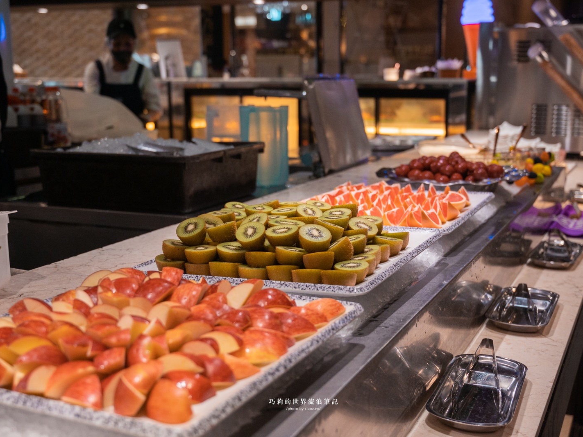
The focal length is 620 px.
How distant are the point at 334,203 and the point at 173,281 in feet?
2.59

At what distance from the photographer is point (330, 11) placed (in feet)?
25.5

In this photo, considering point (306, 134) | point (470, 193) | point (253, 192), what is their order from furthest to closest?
point (306, 134)
point (253, 192)
point (470, 193)

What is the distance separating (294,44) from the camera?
8.78 meters

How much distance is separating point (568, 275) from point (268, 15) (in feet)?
24.2

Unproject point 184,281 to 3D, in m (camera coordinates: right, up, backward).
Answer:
(-0.17, -0.10, -1.01)

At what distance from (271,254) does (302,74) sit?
776 cm

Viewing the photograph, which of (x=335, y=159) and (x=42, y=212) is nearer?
(x=42, y=212)

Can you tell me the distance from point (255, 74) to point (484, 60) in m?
4.94

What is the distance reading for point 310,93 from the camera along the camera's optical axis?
272 cm

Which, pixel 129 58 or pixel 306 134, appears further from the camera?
pixel 306 134

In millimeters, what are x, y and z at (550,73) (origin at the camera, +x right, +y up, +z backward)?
(1786, 1000, -4276)

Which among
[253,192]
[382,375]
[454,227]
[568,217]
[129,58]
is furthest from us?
[129,58]

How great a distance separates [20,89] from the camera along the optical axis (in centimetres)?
437

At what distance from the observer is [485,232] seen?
1.90 meters

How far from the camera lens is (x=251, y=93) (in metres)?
6.06

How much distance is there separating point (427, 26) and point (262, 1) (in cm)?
242

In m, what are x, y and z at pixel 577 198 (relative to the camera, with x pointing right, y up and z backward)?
(1.53, 0.11, -3.32)

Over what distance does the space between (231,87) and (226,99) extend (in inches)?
5.5

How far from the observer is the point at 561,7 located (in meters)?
7.69

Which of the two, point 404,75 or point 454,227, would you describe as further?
point 404,75

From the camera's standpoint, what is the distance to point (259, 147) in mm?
2429

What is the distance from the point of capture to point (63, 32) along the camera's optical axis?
33.7 ft
